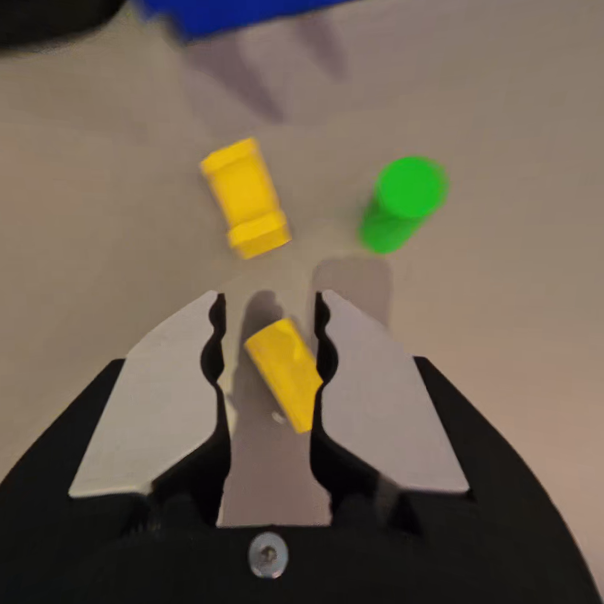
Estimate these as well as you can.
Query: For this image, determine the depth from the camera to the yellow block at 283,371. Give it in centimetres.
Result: 18.9
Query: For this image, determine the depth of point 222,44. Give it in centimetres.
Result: 25.6
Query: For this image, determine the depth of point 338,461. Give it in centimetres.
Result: 6.9
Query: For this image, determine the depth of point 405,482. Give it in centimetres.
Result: 6.4
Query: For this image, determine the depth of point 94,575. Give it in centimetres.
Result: 4.4
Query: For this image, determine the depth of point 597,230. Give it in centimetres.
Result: 23.4
